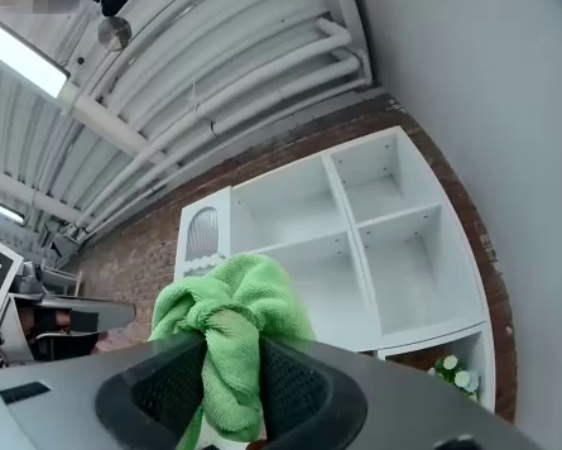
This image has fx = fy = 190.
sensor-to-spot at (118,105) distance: 107 cm
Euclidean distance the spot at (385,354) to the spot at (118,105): 212 cm
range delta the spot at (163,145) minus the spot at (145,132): -20 cm
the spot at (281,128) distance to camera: 131 cm
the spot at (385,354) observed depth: 39 cm
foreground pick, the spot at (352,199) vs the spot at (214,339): the spot at (214,339)
